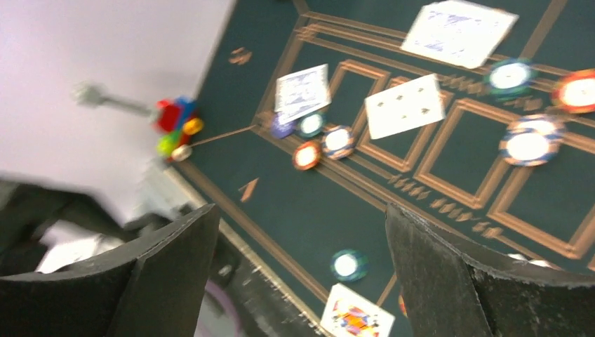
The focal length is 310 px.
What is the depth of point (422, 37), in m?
0.400
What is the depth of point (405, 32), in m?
0.415
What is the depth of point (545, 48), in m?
0.322
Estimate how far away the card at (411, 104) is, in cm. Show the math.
Actual size ≈ 9.7 cm
Opposite edges: (367, 117), (440, 96)
Size in the image = √((440 − 367)² + (117 − 96)²) = 76 px
Distance from the camera = focal length × actual size ÷ size in the image = 310 × 9.7 ÷ 76 = 39.6 cm
